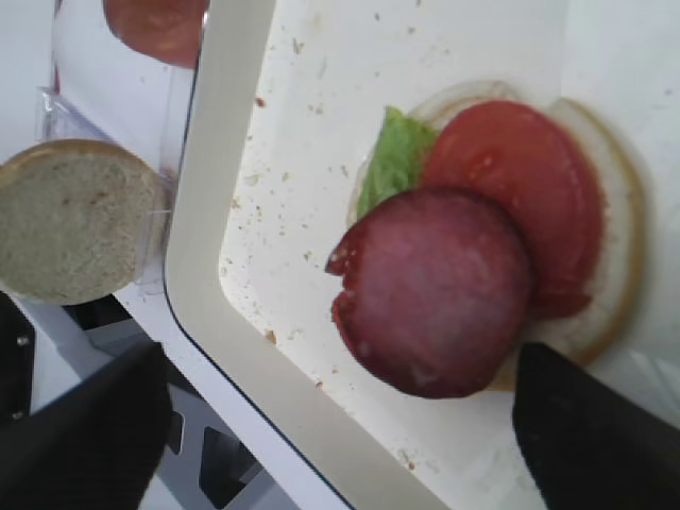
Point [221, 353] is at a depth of 22.9 cm.
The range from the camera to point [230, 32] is 20.0 cm.
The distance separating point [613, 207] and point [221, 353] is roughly 16.8 cm.
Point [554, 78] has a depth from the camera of 14.1 cm.
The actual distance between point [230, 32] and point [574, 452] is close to 18.0 cm.
